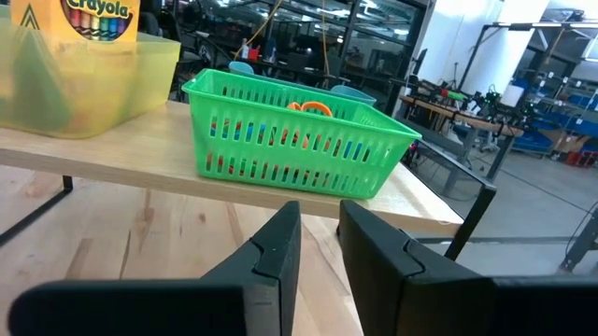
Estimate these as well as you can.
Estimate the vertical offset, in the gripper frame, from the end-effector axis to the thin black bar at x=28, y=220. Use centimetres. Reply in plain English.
For the arm to point straight at the thin black bar at x=28, y=220, its up/down shift in the end effector's frame is 11.5 centimetres down.
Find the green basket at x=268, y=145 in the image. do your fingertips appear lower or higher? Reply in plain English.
In the image, the fingertips appear lower than the green basket at x=268, y=145.
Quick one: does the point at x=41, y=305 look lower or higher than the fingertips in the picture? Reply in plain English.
The point at x=41, y=305 is lower in the picture.
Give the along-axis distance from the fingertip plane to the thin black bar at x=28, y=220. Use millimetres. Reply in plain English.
The gripper's remaining advance to be level with the thin black bar at x=28, y=220 is 192 millimetres.
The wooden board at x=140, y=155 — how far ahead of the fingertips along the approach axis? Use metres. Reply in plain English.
The fingertips would draw even with the wooden board at x=140, y=155 after a forward move of 0.108 metres.
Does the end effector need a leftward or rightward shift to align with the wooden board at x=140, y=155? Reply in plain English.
Horizontally, the wooden board at x=140, y=155 is offset from the gripper to the left.
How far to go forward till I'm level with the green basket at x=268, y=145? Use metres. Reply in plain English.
Along the gripper's pointing direction, the green basket at x=268, y=145 lies ahead of the fingertips by 0.089 metres.
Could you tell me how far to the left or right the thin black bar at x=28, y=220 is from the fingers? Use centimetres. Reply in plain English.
To be in line with the thin black bar at x=28, y=220, the fingertips should slide 30.4 centimetres to the left.
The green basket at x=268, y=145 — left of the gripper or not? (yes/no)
yes
